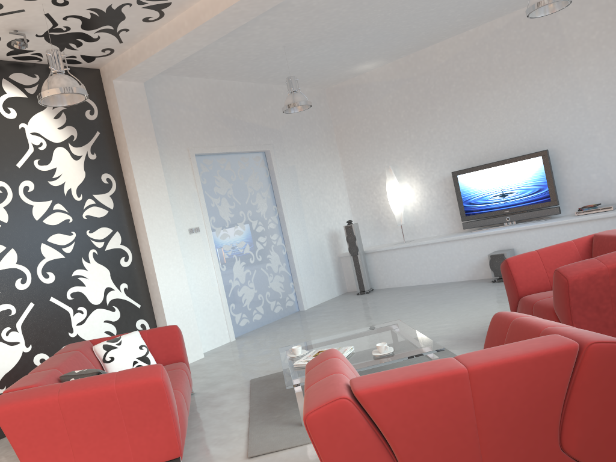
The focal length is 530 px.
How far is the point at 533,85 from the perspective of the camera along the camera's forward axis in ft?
23.8

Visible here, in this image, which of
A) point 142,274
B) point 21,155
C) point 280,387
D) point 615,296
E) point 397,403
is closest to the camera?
point 397,403

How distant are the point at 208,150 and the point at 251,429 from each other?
4.29 m

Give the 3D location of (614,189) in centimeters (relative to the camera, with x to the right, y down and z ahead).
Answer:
(392, -54, 683)

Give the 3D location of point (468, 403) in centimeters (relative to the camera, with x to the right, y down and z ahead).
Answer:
(55, 59, 181)

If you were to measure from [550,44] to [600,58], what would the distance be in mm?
648

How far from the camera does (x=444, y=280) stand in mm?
7838

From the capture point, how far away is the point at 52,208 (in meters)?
5.40

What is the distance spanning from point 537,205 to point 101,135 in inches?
220

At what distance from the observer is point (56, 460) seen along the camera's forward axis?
2.99m

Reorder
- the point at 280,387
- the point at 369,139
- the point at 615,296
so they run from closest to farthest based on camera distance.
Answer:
the point at 615,296 < the point at 280,387 < the point at 369,139

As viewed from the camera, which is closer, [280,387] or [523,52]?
[280,387]

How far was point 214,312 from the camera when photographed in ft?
22.2

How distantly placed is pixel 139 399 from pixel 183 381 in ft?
2.95

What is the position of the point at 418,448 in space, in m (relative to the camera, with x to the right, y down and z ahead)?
(0.38, 0.75, 1.83)

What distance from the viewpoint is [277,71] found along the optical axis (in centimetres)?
768

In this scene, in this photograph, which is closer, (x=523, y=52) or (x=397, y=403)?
(x=397, y=403)

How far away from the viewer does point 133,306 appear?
5929 mm

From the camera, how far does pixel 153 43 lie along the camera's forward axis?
17.7 feet

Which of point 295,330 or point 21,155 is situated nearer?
point 21,155

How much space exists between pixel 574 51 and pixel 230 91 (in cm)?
460

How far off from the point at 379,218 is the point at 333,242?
916 mm

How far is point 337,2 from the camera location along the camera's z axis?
5.62 metres
